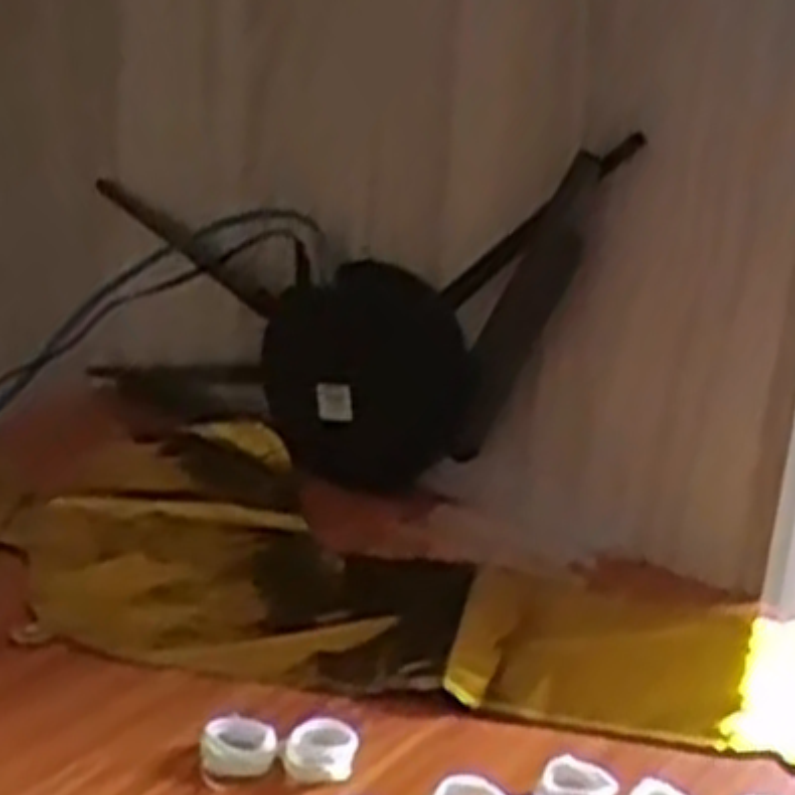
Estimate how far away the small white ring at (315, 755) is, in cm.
57.0
